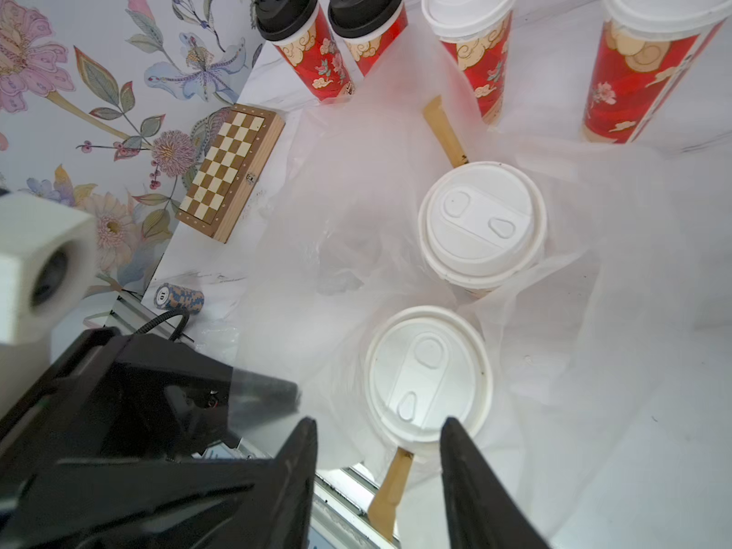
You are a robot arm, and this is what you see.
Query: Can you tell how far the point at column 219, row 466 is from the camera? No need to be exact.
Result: about 0.11m
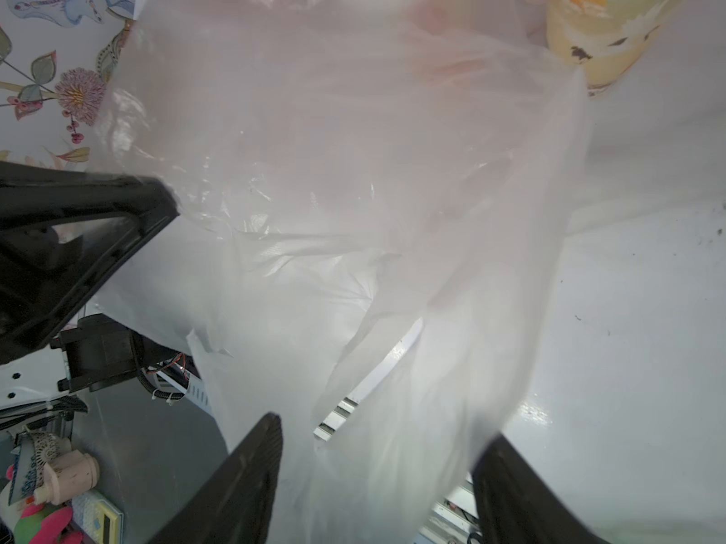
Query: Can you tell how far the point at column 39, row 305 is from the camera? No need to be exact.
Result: about 0.11m
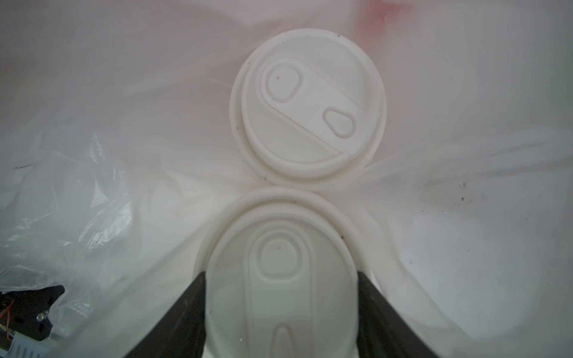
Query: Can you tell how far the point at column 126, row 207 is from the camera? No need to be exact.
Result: about 0.29m
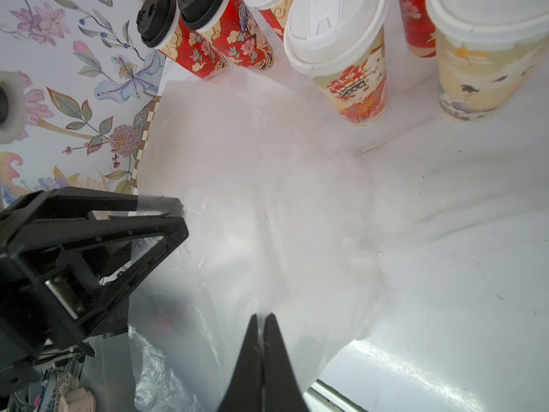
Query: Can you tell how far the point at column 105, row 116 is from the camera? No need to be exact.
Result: about 0.62m
